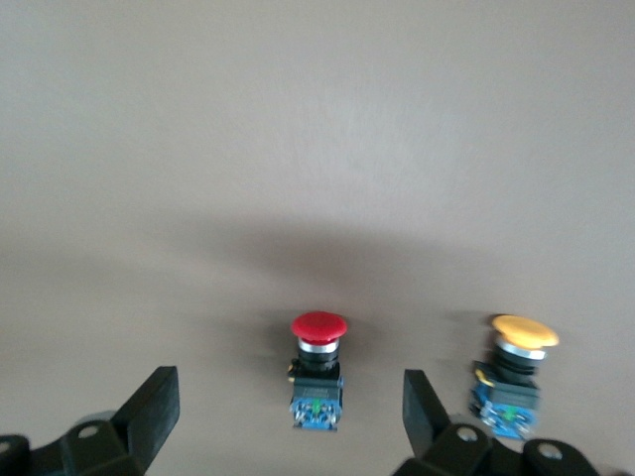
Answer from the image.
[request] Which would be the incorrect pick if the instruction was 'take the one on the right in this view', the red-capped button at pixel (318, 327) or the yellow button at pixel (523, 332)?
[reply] the red-capped button
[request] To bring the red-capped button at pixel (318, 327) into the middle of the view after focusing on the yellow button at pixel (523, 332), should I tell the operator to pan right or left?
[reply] left
